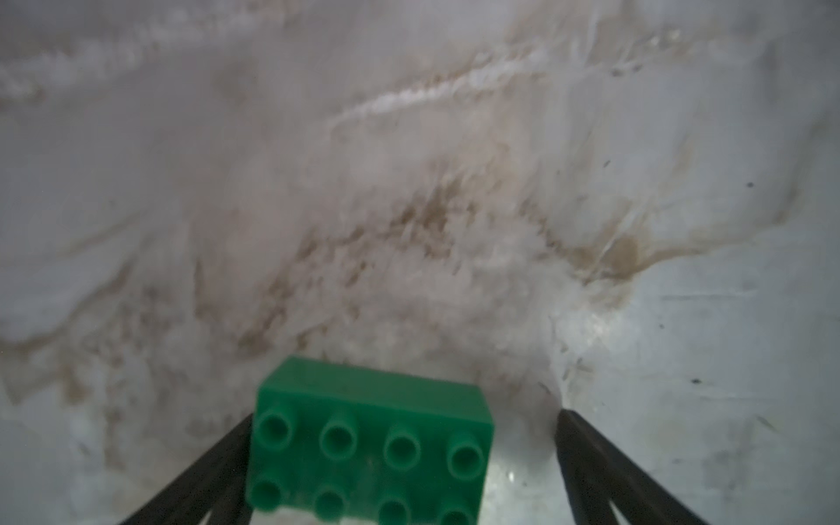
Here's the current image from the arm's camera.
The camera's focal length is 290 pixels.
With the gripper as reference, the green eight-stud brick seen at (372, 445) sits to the left.
